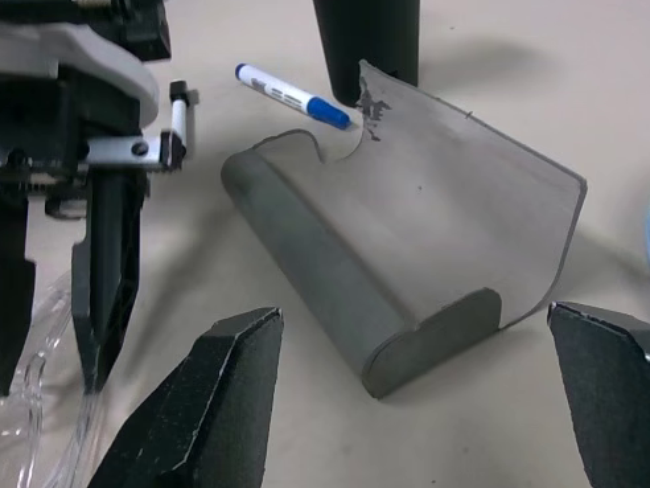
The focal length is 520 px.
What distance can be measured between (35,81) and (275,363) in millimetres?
138

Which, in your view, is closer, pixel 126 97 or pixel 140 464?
pixel 140 464

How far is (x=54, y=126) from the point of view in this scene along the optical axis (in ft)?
0.583

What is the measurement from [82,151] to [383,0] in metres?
0.197

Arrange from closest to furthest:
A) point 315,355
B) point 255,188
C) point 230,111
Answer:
point 315,355, point 255,188, point 230,111

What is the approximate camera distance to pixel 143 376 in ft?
0.680

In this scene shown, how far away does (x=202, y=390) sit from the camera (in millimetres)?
70

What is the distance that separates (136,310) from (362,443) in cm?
12.5

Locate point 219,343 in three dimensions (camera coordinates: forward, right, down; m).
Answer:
(0.080, -0.016, 0.015)

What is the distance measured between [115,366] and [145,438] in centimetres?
16.5

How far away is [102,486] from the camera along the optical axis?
0.059m

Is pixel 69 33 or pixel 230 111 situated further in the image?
pixel 230 111

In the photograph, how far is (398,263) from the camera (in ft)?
0.726

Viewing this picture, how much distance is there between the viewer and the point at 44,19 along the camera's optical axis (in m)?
0.151

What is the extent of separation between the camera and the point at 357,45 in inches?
12.64

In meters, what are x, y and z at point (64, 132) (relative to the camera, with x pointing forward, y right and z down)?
(0.178, -0.086, -0.036)

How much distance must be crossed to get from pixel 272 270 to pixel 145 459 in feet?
0.601

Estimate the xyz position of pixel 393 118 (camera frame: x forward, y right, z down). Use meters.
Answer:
(0.256, 0.033, -0.061)

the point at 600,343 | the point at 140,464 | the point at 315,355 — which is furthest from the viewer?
the point at 315,355

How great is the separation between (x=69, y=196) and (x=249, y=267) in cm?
8.2

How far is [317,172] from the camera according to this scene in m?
0.270

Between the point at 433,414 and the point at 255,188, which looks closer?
the point at 433,414

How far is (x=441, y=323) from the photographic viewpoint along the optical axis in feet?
0.557
